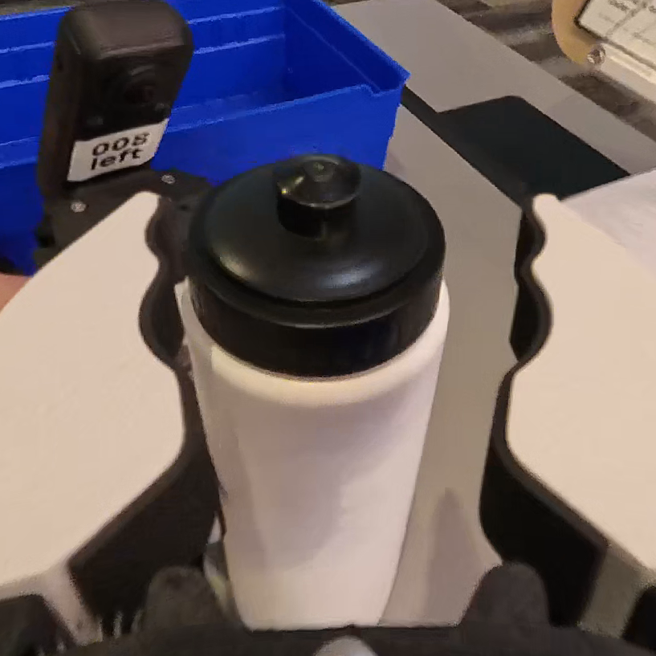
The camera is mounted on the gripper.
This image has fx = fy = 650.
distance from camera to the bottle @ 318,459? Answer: Measured from the camera, the bottle @ 318,459 is 17.5cm away.
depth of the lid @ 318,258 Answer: The lid @ 318,258 has a depth from the camera of 14.8cm.
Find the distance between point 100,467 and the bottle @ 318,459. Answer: As the crow flies, point 100,467 to the bottle @ 318,459 is 10.3cm.
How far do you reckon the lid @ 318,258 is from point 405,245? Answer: Straight-line distance, the lid @ 318,258 to point 405,245: 2.2cm.
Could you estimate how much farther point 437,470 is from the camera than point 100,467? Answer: The difference in camera distance, point 437,470 minus point 100,467, is 27.2cm.
